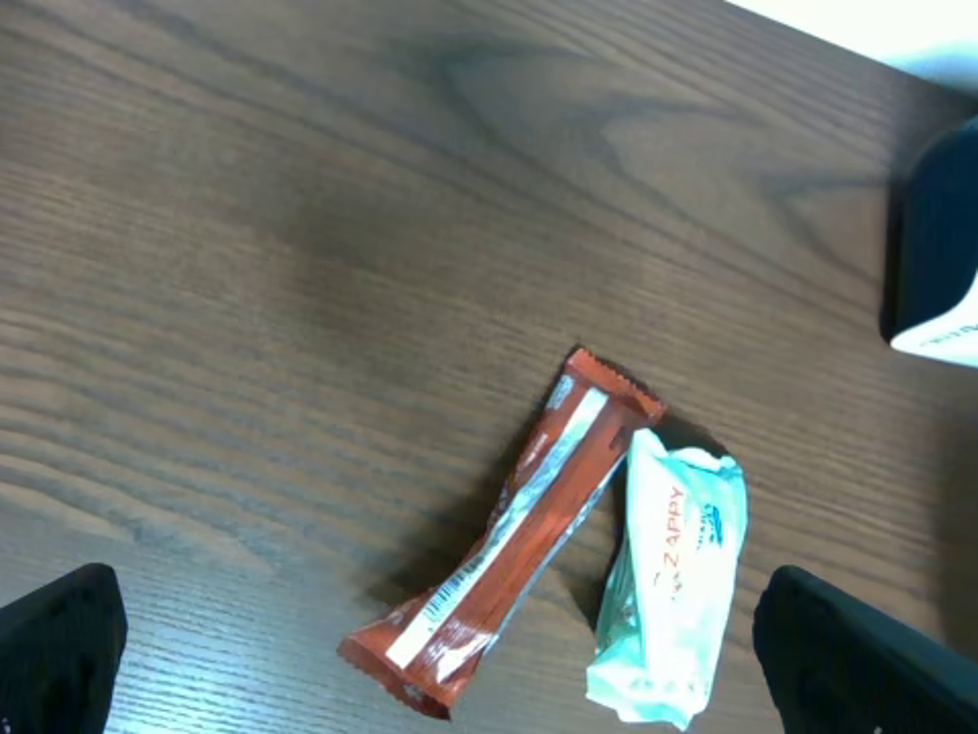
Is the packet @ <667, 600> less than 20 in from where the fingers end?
Yes
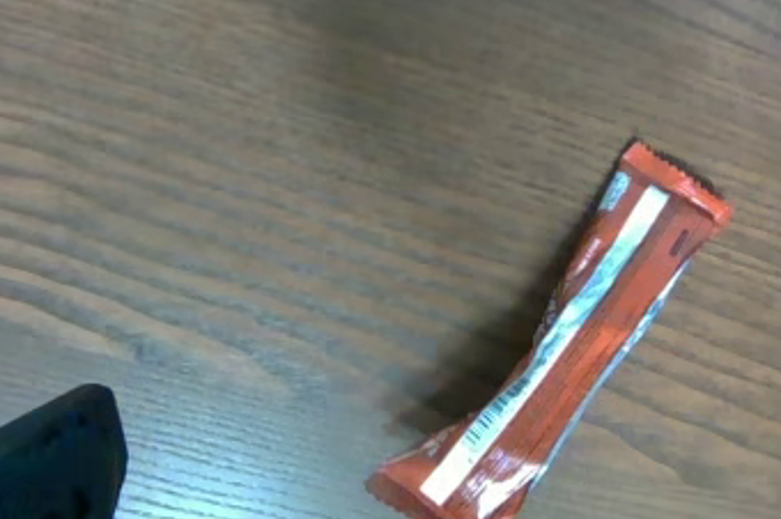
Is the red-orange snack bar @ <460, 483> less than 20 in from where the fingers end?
Yes
